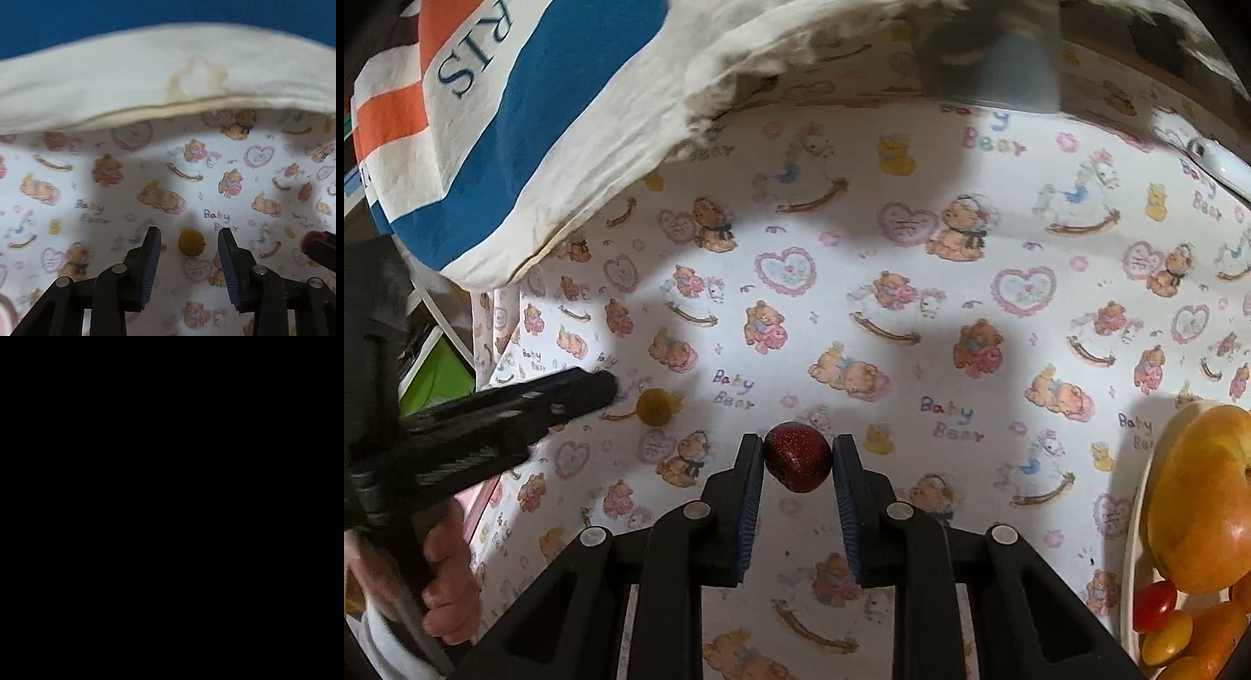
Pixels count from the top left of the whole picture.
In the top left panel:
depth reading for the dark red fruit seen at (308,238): 130 mm
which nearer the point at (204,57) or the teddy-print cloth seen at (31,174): the point at (204,57)
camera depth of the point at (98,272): 133 mm
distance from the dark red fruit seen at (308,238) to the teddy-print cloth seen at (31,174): 271 mm
